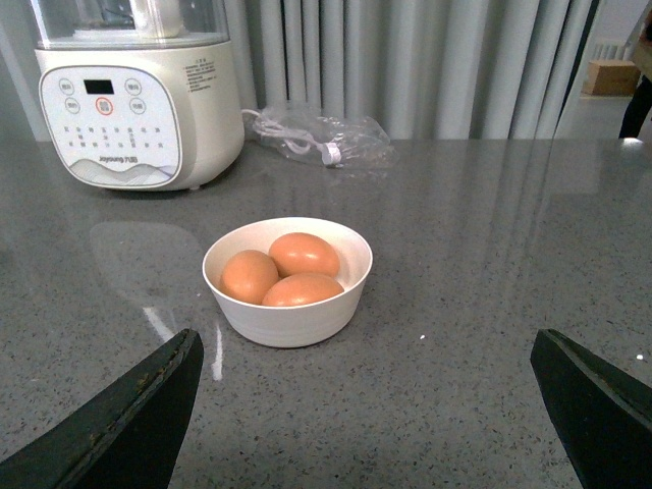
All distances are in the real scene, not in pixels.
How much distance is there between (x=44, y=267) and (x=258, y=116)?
0.41 meters

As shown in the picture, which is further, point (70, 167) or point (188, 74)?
point (70, 167)

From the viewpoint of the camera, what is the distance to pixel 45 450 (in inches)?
2.46

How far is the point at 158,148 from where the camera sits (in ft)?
1.44

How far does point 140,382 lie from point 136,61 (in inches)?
16.23

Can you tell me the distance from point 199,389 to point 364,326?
0.12 meters

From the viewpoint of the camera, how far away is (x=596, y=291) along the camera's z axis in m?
0.32

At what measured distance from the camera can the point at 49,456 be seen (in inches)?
2.41

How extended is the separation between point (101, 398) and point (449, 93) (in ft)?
2.39

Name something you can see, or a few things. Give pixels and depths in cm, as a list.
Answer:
- round white bowl [287, 319]: 24.2 cm

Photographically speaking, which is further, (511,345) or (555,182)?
(555,182)

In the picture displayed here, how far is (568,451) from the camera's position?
88 millimetres

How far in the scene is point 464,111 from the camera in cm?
69.6

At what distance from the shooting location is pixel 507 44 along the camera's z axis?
0.64 m

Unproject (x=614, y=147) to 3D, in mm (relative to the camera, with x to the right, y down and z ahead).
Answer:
(462, -165, 644)

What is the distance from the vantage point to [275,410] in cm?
23.0

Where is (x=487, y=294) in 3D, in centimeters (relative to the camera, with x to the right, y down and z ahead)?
(12.7, 3.6, 31.9)

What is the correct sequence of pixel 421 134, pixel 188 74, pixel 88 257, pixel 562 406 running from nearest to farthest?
1. pixel 562 406
2. pixel 88 257
3. pixel 188 74
4. pixel 421 134
